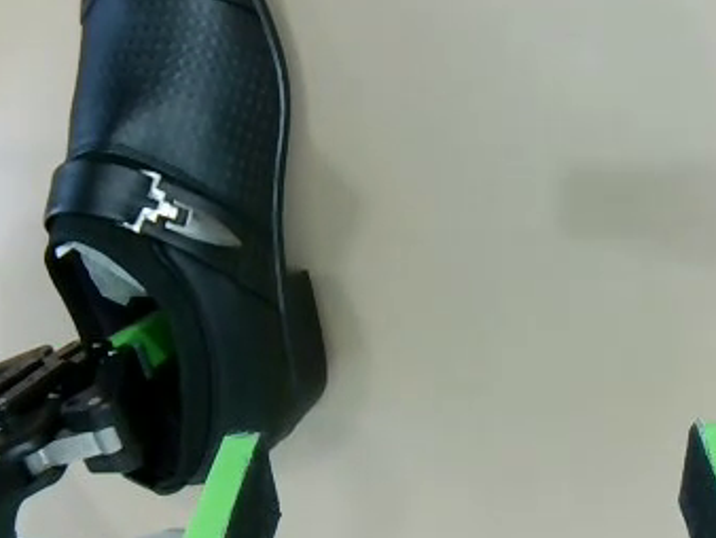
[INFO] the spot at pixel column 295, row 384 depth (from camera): 333 millimetres
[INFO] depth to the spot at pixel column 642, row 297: 295 millimetres
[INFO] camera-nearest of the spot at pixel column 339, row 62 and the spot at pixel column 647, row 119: the spot at pixel column 647, row 119
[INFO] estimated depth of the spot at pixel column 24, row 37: 395 millimetres
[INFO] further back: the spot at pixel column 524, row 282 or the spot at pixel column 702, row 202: the spot at pixel column 524, row 282
